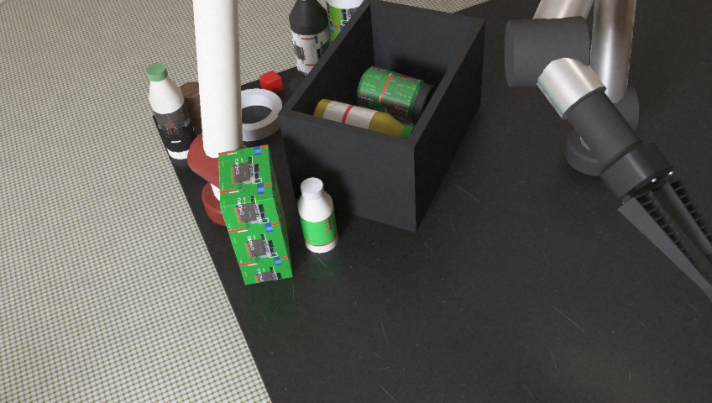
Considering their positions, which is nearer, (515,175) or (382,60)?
(515,175)

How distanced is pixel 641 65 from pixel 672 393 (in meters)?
0.629

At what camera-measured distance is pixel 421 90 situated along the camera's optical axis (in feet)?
3.582

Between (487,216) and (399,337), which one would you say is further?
(487,216)

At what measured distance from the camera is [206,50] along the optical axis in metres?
0.919

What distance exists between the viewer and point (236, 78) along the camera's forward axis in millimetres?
957

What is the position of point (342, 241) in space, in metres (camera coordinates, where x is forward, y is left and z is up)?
(1.059, 0.019, -0.058)

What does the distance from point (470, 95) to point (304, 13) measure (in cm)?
31.2

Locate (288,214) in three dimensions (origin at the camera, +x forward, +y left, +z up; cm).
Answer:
(110.2, 10.2, -2.0)

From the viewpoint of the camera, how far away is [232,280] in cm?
102.6

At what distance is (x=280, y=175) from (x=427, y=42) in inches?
12.54

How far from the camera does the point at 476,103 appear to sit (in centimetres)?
120.3

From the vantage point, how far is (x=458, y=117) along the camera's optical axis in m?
1.111

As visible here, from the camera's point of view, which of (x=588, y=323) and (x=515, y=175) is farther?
(x=515, y=175)

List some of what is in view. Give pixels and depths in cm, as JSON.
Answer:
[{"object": "bottle", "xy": [170, 112], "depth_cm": 113.0}, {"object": "cube", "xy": [271, 81], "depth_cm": 127.7}]

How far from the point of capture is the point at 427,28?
1150mm

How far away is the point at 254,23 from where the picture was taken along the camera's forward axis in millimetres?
2639

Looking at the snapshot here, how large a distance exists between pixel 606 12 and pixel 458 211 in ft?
1.119
